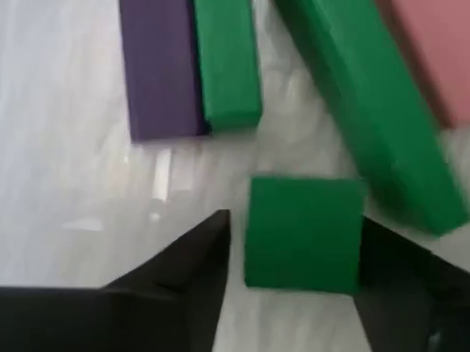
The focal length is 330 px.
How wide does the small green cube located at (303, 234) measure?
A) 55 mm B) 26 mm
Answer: B) 26 mm
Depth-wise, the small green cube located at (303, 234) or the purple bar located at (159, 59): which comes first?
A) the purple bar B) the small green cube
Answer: B) the small green cube
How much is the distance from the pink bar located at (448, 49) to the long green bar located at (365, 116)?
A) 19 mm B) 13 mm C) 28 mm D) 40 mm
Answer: D) 40 mm
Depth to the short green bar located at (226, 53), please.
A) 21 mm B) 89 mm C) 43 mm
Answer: B) 89 mm
